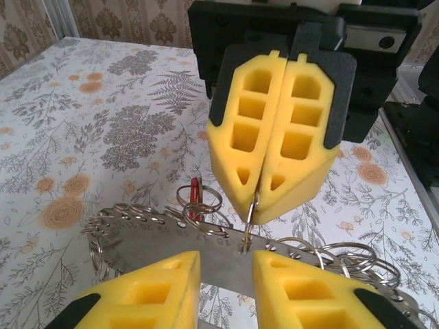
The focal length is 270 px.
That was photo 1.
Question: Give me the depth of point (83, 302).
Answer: Its depth is about 6.2 cm.

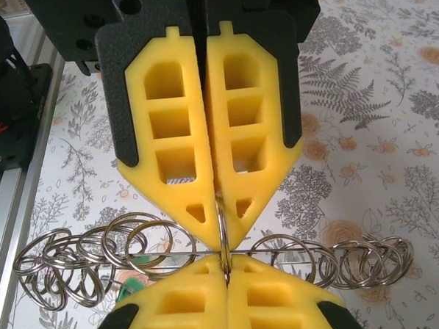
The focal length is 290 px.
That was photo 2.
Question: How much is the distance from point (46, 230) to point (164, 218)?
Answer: Around 12.5 cm.

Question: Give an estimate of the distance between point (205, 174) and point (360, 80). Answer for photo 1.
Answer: Around 25.0 cm, point to point.

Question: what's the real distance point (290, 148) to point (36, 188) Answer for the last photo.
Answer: They're about 33.9 cm apart.

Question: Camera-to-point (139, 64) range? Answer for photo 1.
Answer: It's roughly 56.9 cm from the lens.

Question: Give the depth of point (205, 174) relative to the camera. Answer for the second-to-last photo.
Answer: Roughly 35.7 cm.

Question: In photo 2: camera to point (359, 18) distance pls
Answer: 47.2 cm or so.

